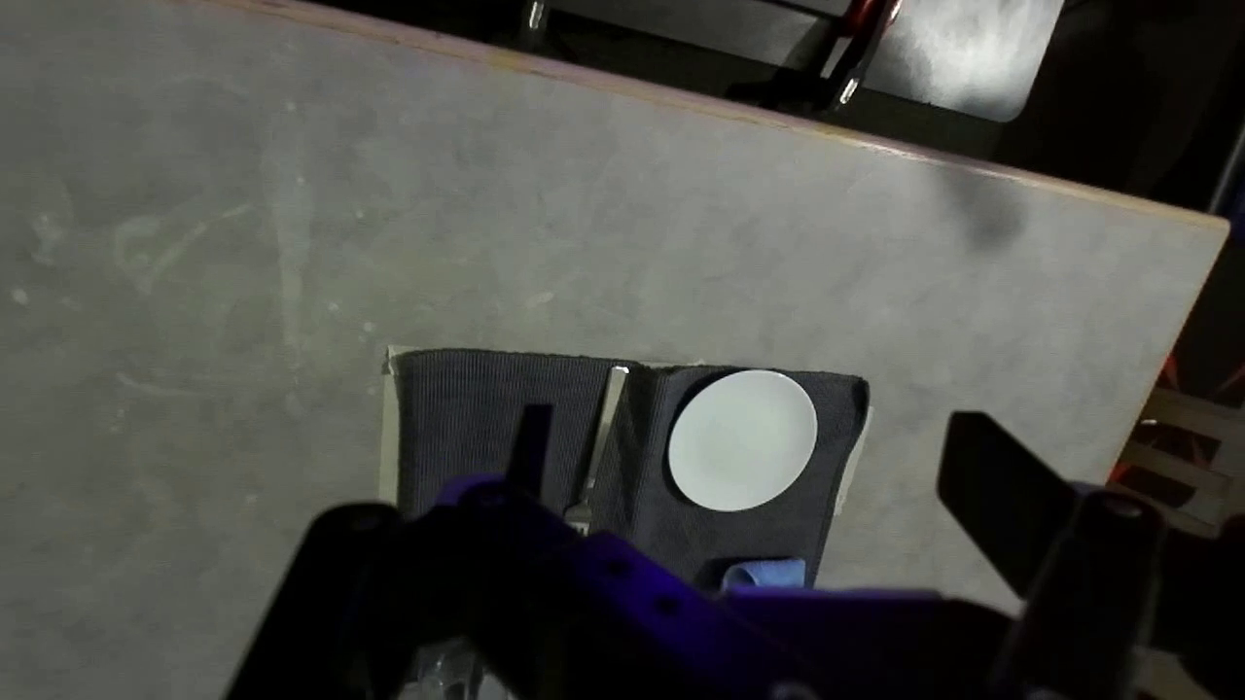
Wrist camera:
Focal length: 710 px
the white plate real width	5.6 inches
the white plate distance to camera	25.1 inches
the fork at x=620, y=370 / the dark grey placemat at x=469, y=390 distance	4.9 inches
